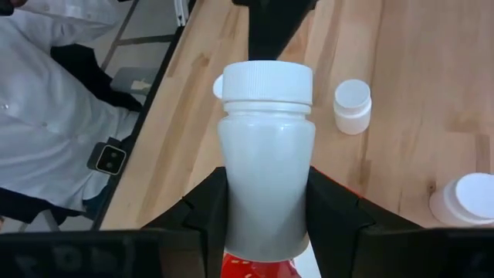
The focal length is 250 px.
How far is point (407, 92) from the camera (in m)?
0.313
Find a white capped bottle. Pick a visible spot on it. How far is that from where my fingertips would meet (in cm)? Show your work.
Where the fingertips would meet: at (270, 179), depth ≈ 10.9 cm
White capped bottle: at (266, 162), depth ≈ 8.3 cm
Ahead = object depth - fingertip depth = 8.3 - 10.9 = -2.6 cm
Right of the fingertips ≈ -0.4 cm
Down from the fingertips ≈ -1.0 cm
Straight-line distance = √(ahead² + right² + down²) = √((-2.6)² + (-0.4)² + (-1.0)²) = 2.8 cm
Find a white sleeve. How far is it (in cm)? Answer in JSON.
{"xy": [54, 85], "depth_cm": 70.6}
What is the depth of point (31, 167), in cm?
69.0
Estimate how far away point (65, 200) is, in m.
0.828
